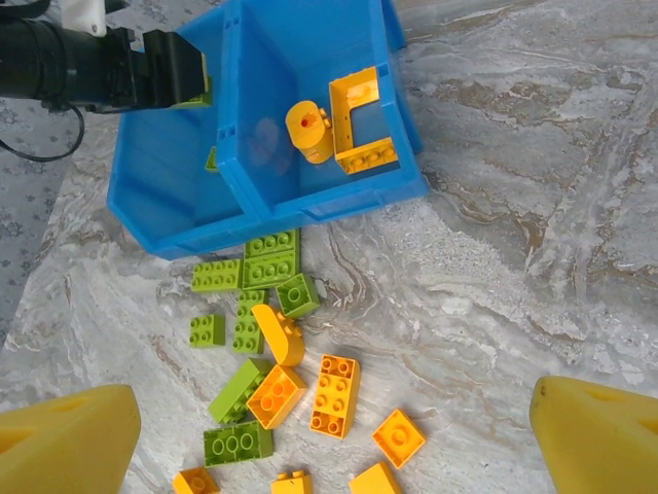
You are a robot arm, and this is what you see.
1. gripper aperture needed for the lime green brick at column 220, row 275, in m?
0.032 metres
2. Guess how far the blue plastic bin is from the lens. Give it in m.
0.456 metres
3. Judging by the image, how wide do you think the small green lego at column 298, row 293 is, in m?
0.038 metres
